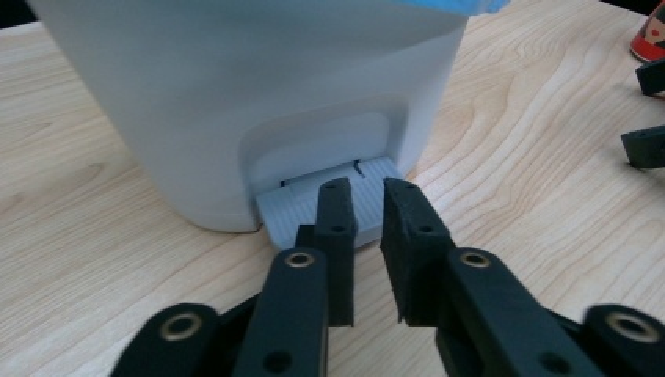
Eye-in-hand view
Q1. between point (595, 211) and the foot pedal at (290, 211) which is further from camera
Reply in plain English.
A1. The farther one is point (595, 211).

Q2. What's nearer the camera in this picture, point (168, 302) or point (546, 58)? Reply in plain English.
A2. point (168, 302)

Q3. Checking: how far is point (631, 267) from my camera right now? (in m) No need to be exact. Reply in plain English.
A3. Close to 0.17 metres.

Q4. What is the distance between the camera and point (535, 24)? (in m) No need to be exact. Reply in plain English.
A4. Maybe 0.34 metres.

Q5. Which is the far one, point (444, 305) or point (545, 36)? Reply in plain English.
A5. Point (545, 36).

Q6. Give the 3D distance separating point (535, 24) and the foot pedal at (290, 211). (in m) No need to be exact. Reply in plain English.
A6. Close to 0.34 metres.

